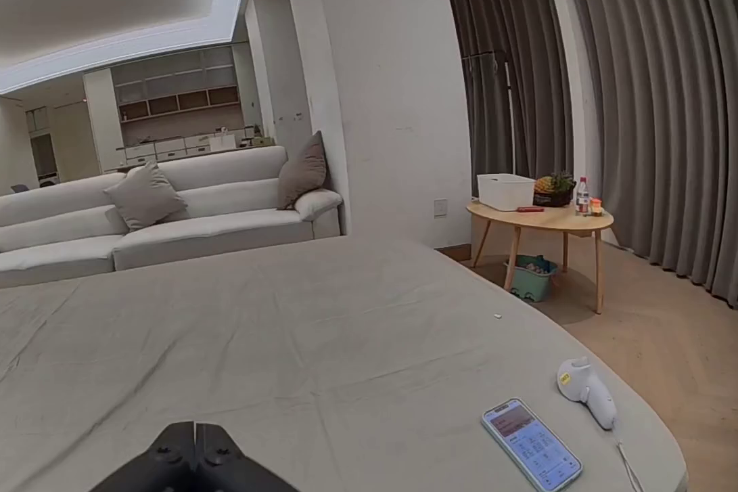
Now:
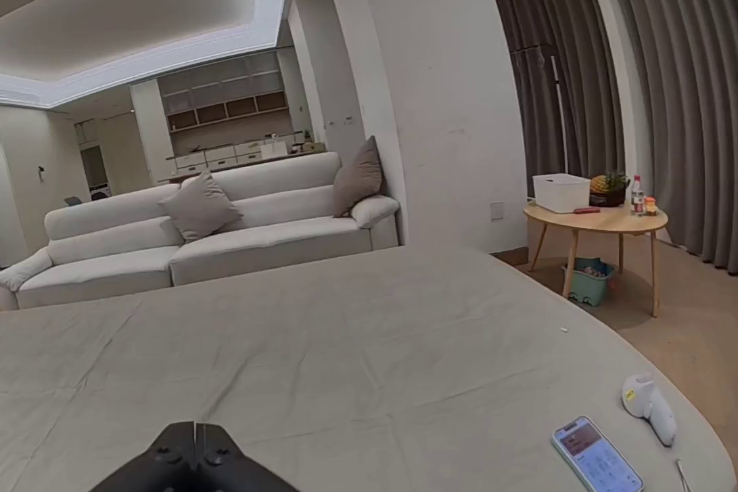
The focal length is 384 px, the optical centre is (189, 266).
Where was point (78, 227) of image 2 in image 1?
[23, 214]
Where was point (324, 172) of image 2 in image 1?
[270, 165]
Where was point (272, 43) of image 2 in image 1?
[228, 38]
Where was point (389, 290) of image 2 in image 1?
[322, 277]
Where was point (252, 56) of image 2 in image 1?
[207, 50]
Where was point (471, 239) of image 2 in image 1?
[413, 234]
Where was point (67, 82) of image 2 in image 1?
[20, 68]
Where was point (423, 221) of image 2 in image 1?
[366, 215]
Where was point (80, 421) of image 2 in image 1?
[10, 399]
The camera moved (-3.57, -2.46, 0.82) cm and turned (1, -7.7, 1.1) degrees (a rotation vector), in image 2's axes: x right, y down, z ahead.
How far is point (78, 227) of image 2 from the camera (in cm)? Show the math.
Match in image 1: (23, 214)
Lens distortion: too large to triangulate
Estimated depth ≈ 295.9 cm
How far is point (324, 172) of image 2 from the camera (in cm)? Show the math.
Match in image 1: (270, 165)
Lens distortion: small
Without the rotation = (270, 165) rotated by (-1, 7.7, -1.1) degrees = (323, 166)
Shift in y = 166 − 172 = -6 px, too small to triangulate
Estimated depth ≈ 248.4 cm
